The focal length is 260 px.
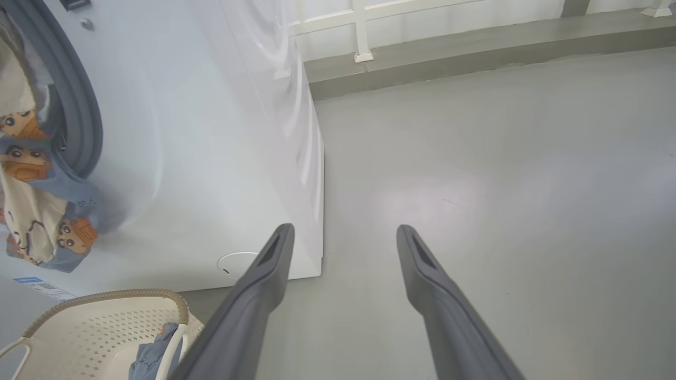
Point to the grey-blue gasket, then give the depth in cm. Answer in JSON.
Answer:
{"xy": [84, 115], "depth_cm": 24.3}

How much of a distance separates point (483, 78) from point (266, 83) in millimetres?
835

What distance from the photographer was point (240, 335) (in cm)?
6.1

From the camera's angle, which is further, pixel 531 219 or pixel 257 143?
pixel 531 219

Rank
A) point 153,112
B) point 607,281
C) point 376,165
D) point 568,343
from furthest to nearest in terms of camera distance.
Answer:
point 376,165
point 607,281
point 568,343
point 153,112

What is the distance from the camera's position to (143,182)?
0.995 feet

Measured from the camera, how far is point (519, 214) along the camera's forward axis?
0.493 m

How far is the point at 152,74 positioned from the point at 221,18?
71 millimetres

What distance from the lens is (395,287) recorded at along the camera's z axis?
1.427 ft

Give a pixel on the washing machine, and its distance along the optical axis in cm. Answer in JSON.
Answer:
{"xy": [210, 131], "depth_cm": 24.3}

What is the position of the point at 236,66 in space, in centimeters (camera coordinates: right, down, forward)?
(-8.8, -10.8, 22.2)

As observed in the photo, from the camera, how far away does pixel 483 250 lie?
45.6 cm

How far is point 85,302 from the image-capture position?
1.234 feet

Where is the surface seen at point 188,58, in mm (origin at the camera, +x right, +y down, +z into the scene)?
(-116, -102, 196)

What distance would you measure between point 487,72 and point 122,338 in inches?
47.56

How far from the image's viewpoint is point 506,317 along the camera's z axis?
369 mm

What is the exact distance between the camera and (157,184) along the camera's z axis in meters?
0.290

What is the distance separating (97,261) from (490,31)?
130.7cm

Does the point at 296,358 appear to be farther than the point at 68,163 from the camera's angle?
Yes
